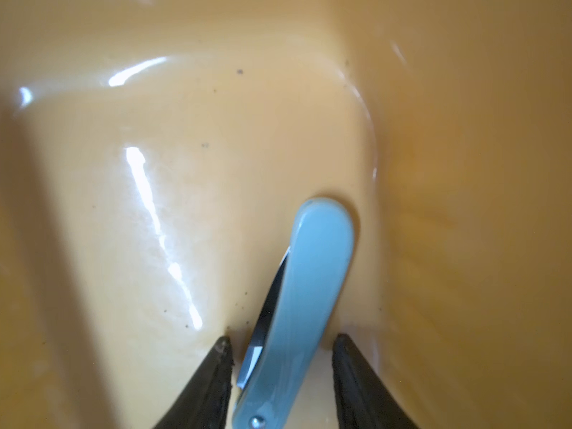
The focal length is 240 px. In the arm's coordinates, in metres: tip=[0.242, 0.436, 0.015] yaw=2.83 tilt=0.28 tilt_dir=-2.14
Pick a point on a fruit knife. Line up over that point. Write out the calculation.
Fruit knife: pixel (315, 267)
Going straight down, the gripper lands at: (278, 350)
Offset right in the image: about 0.013 m
Offset up in the image: about 0.034 m
Image right, in the arm's axes = (cos(yaw), sin(yaw)) = (cos(2.83), sin(2.83)) = (-0.952, 0.307)
Image up, in the arm's axes = (-sin(yaw), cos(yaw)) = (-0.307, -0.952)
Move = offset right * image right + offset up * image up = 0.013 * (-0.952, 0.307) + 0.034 * (-0.307, -0.952) = (-0.023, -0.028) m
Goal = tip + move = (0.242, 0.436) + (-0.023, -0.028) = (0.219, 0.408) m
Length of the move = sqrt((-0.023)^2 + (-0.028)^2) = 0.036 m
Lined up before moving (within 0.02 m)? 0.036 >= 0.02, so no
